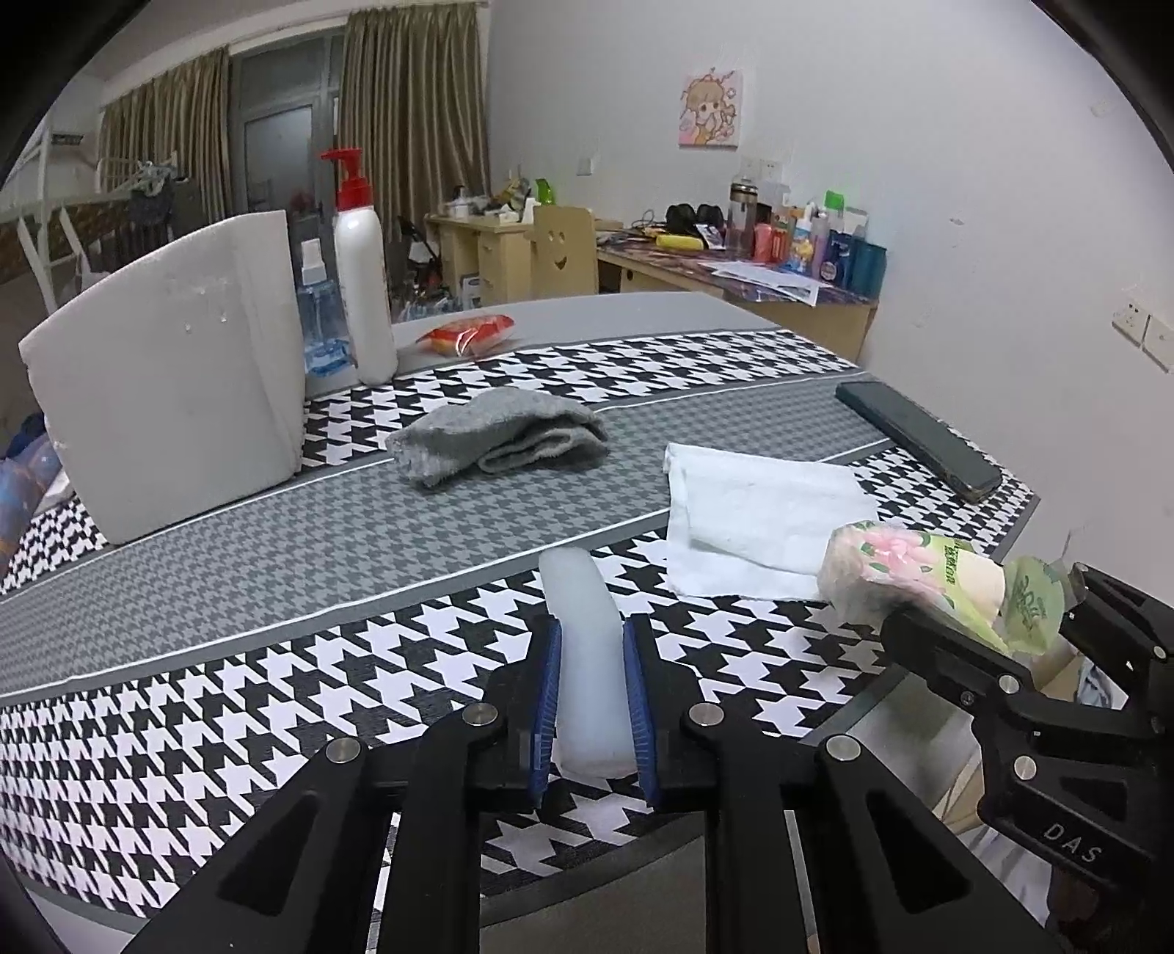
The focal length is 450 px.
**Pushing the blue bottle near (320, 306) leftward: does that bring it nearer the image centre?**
no

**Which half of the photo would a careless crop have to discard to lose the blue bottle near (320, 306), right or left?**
left

